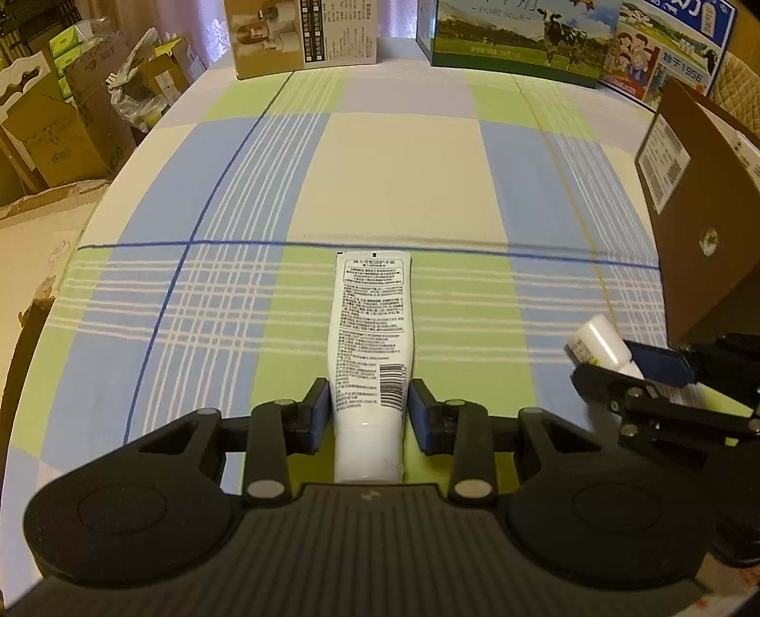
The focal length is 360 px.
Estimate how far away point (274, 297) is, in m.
0.203
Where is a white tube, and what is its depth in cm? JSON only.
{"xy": [371, 323], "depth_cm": 17.7}
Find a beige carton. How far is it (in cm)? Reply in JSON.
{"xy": [304, 33], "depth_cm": 33.3}
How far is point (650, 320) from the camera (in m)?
0.192
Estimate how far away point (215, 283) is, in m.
0.209
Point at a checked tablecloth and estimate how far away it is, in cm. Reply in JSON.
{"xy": [399, 166], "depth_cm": 26.7}
